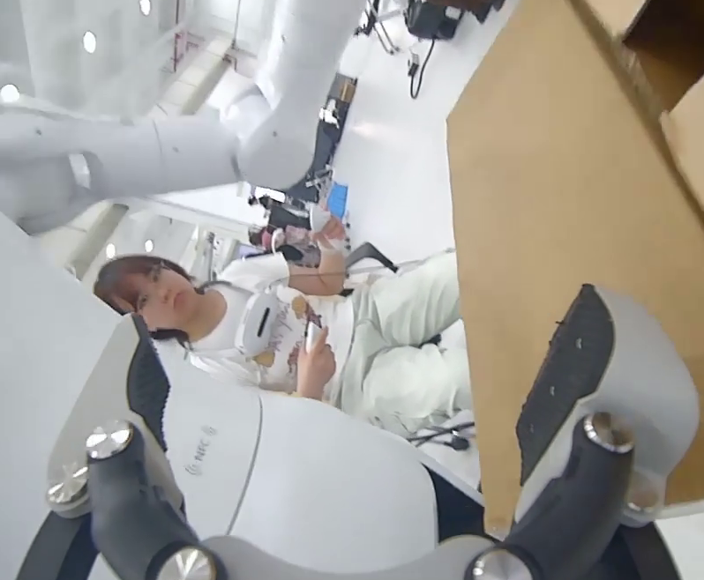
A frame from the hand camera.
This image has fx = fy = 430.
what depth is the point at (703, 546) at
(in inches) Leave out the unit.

9.1

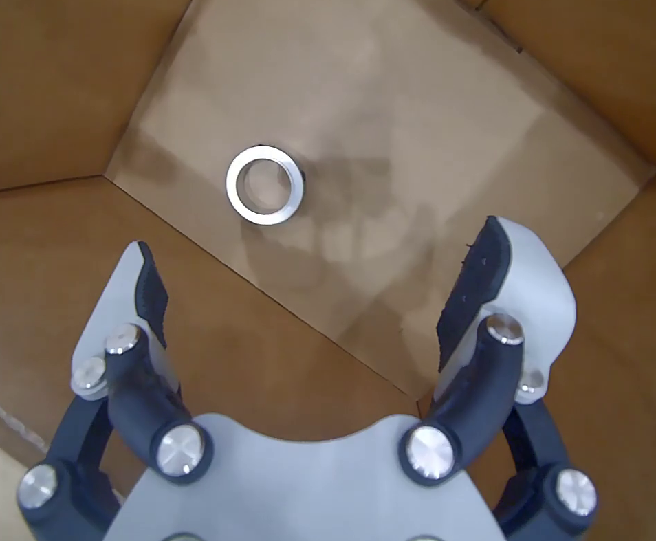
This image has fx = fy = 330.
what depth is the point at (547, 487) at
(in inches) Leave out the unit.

2.7

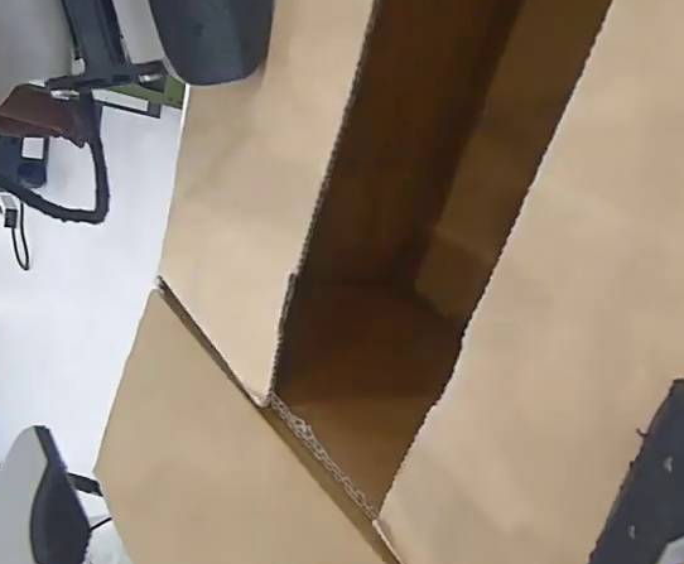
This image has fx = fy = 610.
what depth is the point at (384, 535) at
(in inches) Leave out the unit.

7.0

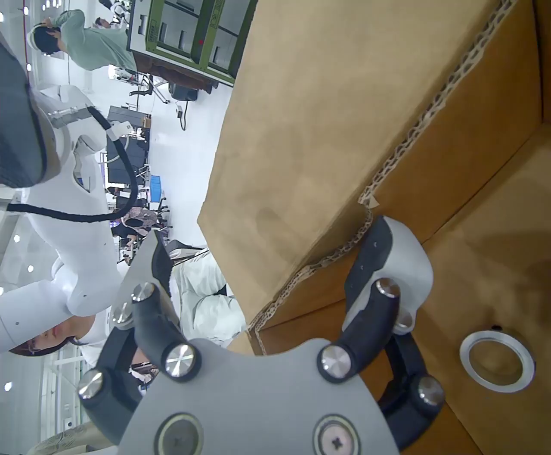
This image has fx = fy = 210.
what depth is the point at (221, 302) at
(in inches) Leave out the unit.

32.1

